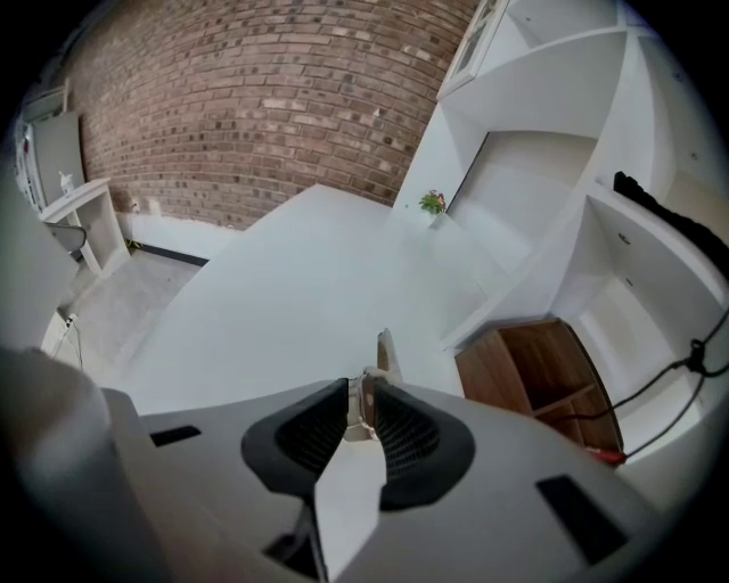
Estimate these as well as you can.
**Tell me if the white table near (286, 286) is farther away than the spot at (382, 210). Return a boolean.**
false

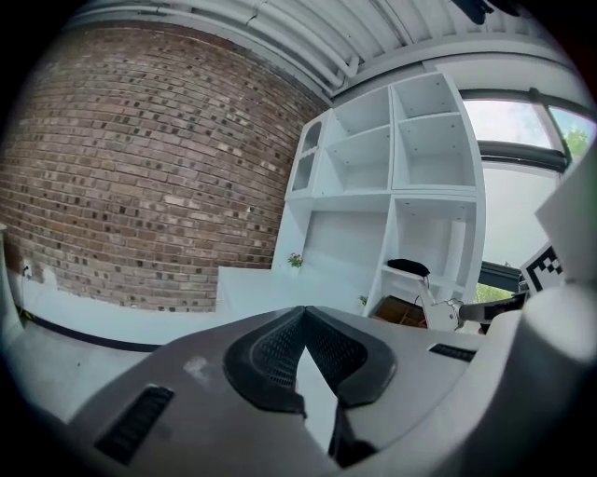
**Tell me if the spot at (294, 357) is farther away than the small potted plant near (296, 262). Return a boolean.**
false

